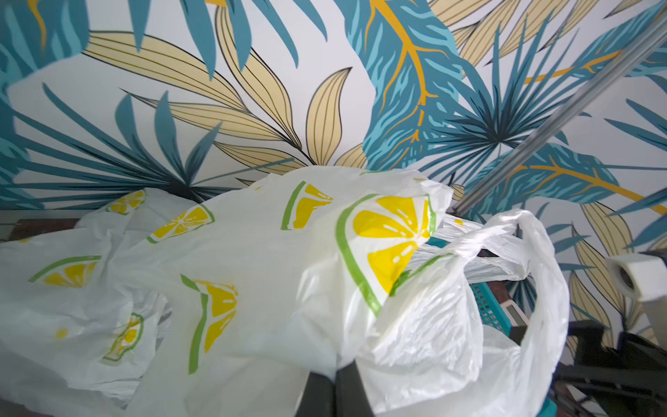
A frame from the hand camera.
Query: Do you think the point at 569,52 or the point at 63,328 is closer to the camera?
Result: point at 63,328
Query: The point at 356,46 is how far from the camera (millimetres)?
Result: 374
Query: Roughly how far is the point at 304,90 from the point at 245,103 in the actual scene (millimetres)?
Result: 102
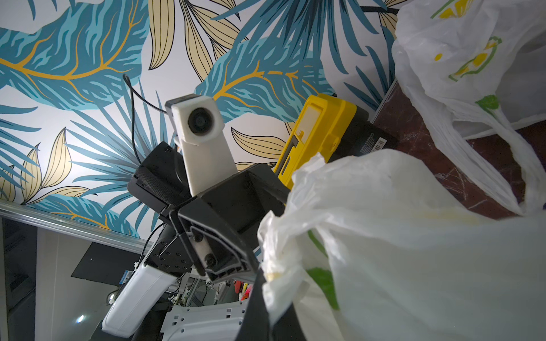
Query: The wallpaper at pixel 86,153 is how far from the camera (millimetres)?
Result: 545
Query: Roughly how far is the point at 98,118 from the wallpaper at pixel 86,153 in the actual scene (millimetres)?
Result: 113
